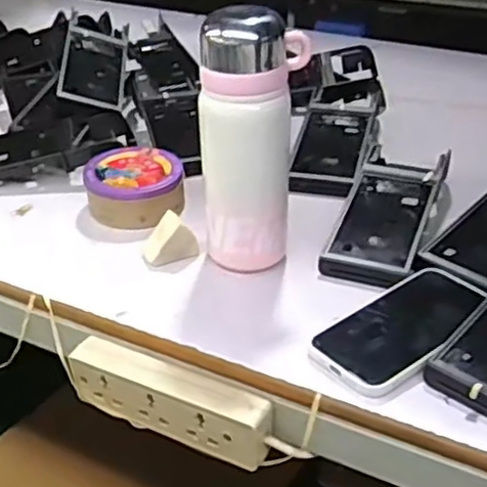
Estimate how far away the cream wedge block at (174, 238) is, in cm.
62.0
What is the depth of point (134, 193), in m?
0.662
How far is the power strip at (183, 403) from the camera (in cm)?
53.6
